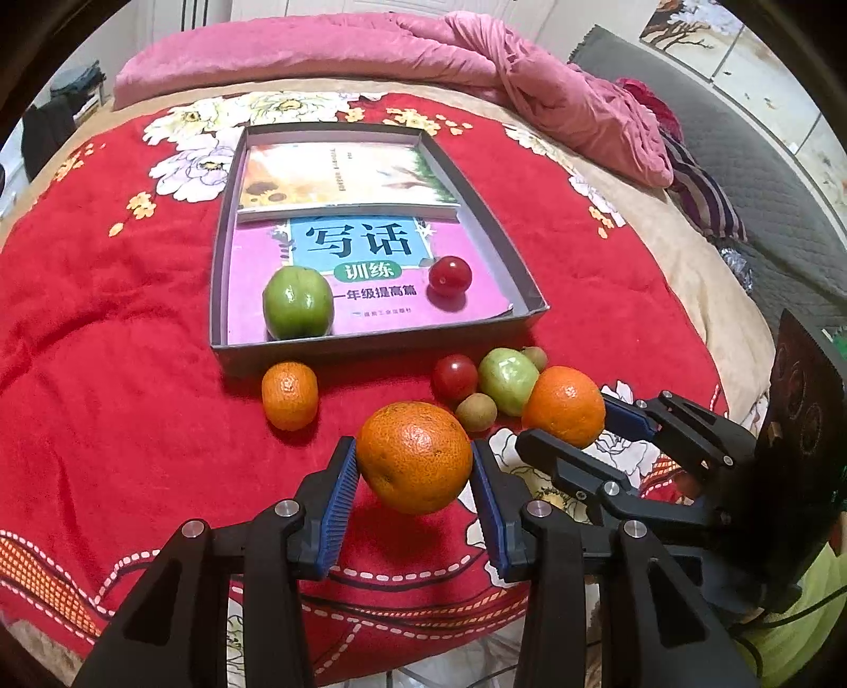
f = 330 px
(1) If objects were handed over in order from the top of the image to the bottom, which of the red cherry tomato at 451,275 or the orange at 413,450 would be handed over last?
Solution: the orange
(2) If the green apple at 507,373 and the orange at 413,450 were slid sideways until both sat on one line of sight from the camera, which would be hidden behind the other, the green apple at 507,373 or the orange at 413,450?
Solution: the green apple
